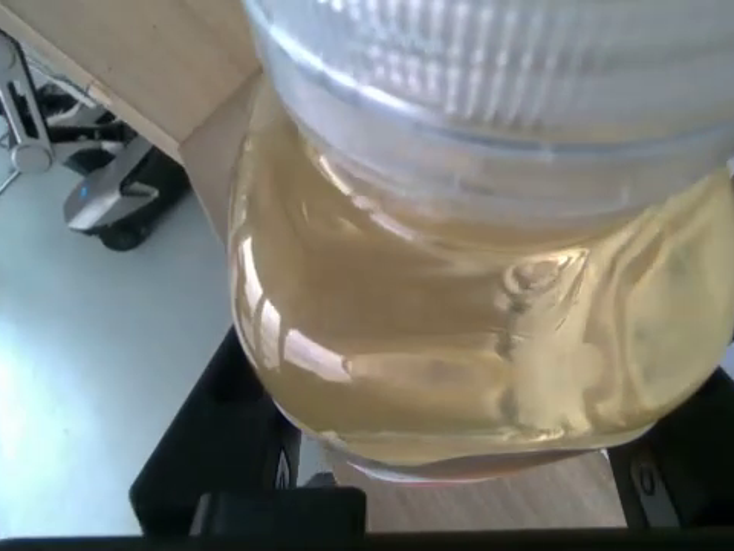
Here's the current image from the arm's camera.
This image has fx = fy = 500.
Estimate depth: point x=172, y=98. Give it in inches. 22.7 in
Estimate depth: point x=454, y=508. Give it in inches. 11.2 in
Estimate depth: point x=413, y=507. Give it in inches. 11.6 in
Estimate depth: point x=231, y=71. Give it in inches. 22.9 in
Estimate depth: point x=80, y=57. Give it in inches. 20.2 in
Estimate depth: point x=110, y=49. Give it in inches. 20.4 in
please estimate depth for point x=491, y=493
Give it in inches. 11.1 in
